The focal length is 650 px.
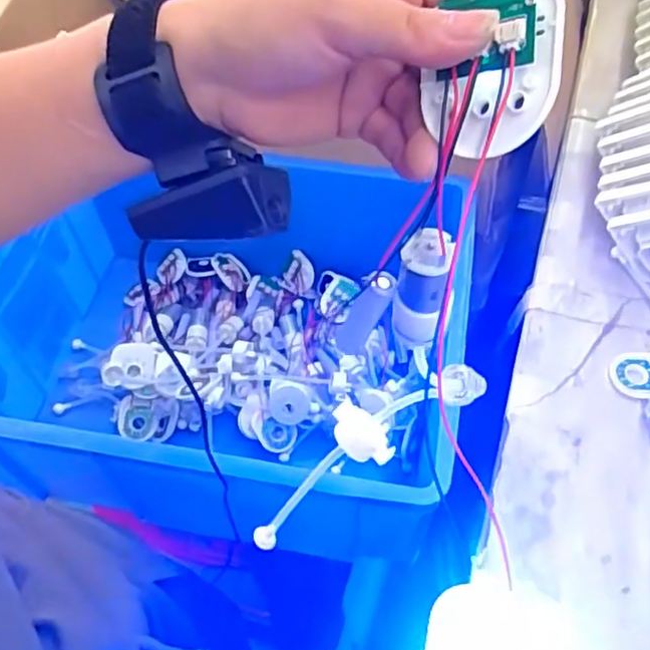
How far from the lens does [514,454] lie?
575 mm

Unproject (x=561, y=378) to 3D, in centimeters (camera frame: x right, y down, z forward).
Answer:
(22.5, 5.1, 61.6)

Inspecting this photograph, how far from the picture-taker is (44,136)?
0.265m

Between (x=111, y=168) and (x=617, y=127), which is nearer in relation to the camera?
(x=111, y=168)

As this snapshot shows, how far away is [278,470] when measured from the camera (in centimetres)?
56.9

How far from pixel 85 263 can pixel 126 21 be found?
0.735 meters

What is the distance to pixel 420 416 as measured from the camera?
0.797m

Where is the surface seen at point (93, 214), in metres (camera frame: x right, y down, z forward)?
(-0.327, -0.157, 0.927)

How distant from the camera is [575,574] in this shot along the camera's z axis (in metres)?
0.522

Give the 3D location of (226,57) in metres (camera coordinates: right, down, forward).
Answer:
(-0.035, -0.094, 0.229)

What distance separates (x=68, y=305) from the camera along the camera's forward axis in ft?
2.924

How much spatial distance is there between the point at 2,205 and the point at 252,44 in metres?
0.141

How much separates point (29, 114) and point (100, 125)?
30 mm

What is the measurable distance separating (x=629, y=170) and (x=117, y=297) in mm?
743

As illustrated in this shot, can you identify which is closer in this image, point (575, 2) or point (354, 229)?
point (354, 229)

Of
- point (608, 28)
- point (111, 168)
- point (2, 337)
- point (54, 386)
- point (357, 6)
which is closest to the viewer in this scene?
point (357, 6)

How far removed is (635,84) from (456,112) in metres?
0.668

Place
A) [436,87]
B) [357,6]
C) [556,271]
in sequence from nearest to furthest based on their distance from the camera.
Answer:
[357,6]
[436,87]
[556,271]

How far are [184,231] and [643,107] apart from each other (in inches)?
25.16

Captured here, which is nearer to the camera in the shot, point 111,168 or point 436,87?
point 436,87

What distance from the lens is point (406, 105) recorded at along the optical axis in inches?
9.90

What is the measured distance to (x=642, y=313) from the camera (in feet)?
2.176

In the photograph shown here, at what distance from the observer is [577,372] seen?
0.618 meters
